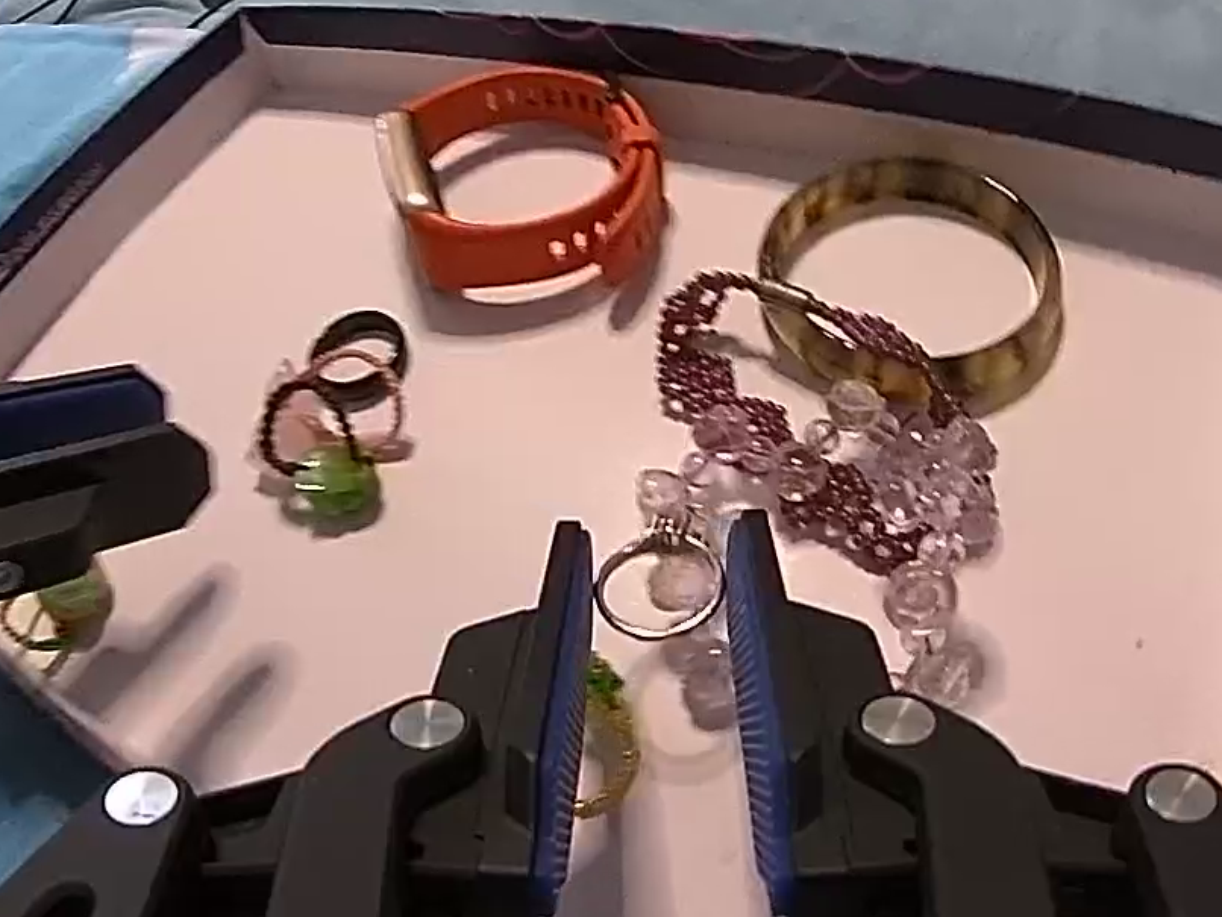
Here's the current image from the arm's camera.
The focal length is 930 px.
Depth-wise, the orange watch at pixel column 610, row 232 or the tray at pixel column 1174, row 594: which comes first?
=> The tray.
